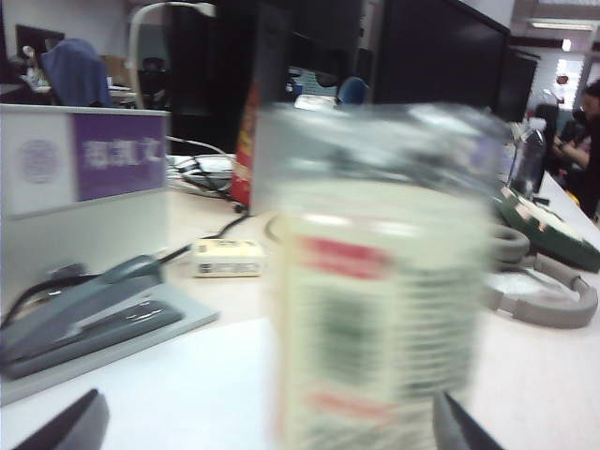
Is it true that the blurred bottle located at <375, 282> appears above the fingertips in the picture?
Yes.
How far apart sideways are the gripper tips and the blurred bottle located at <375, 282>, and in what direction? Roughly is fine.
Right: 1 in.
